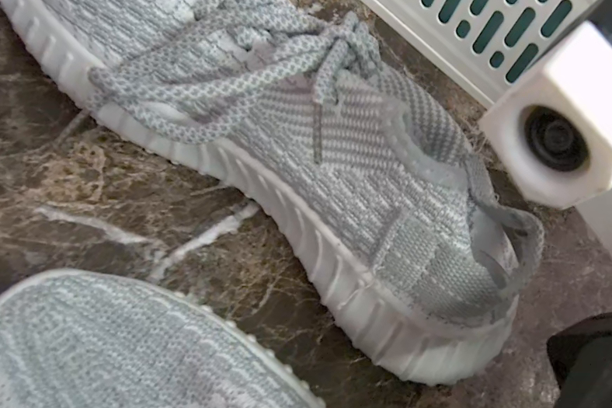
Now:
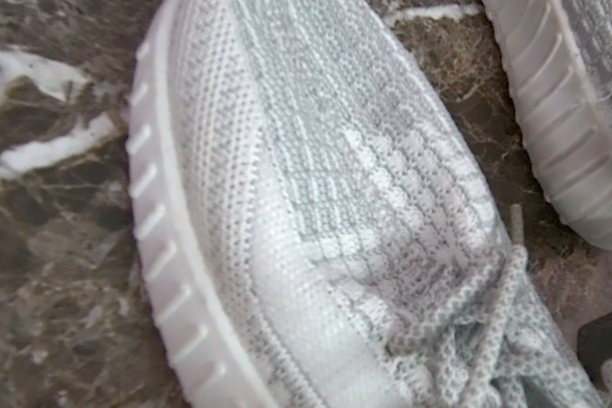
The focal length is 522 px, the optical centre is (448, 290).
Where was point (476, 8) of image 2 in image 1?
[253, 209]
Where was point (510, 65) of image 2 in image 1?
[298, 253]
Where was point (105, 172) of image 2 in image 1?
out of view
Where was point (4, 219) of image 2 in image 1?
out of view
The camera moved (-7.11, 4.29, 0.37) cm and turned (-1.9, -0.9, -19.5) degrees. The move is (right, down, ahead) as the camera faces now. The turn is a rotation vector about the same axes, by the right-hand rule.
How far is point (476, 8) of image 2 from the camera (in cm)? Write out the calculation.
Same point in image 1: (253, 209)
Lens distortion: small, but non-square pixels can throw off triangulation
Depth ≈ 20.8 cm
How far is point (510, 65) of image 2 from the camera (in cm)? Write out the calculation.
Same point in image 1: (298, 253)
Lens distortion: small, but non-square pixels can throw off triangulation
Depth ≈ 20.2 cm
